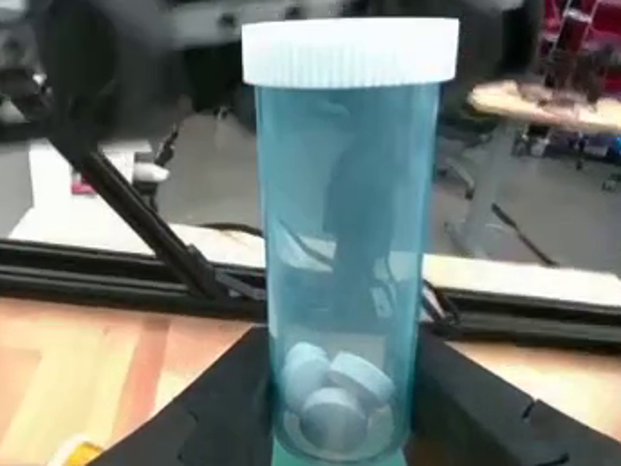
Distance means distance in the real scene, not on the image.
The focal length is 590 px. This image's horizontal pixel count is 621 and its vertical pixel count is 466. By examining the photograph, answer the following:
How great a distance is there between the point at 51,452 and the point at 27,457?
1.4cm

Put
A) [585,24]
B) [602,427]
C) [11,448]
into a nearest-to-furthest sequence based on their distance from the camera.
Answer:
[11,448], [602,427], [585,24]

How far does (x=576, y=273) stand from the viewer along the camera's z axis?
73.9cm

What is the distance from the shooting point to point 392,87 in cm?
6.7

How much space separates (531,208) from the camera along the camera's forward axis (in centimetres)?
342.2

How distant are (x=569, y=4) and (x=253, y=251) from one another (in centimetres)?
410.1

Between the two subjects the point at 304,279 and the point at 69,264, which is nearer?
the point at 304,279

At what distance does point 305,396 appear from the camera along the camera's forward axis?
0.274ft

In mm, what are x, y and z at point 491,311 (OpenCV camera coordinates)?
(184, 80, 607)

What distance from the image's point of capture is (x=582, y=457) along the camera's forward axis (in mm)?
61

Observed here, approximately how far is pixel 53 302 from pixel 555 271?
57.6cm

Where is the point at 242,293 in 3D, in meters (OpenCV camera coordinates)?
(-0.063, 0.055, 0.532)

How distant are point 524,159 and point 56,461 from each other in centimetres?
436.3

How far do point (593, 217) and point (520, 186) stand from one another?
0.47m

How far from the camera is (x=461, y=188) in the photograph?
345.1cm

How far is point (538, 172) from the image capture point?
160.98 inches

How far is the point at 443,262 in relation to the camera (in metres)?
0.70

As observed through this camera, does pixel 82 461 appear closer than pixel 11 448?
Yes

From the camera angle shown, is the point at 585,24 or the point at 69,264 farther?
the point at 585,24

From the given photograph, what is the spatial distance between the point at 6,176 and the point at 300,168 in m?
2.73

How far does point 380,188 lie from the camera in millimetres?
72

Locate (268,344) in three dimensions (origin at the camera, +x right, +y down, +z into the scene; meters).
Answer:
(-0.007, 0.018, 0.095)

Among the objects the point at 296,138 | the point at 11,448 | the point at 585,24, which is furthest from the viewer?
the point at 585,24
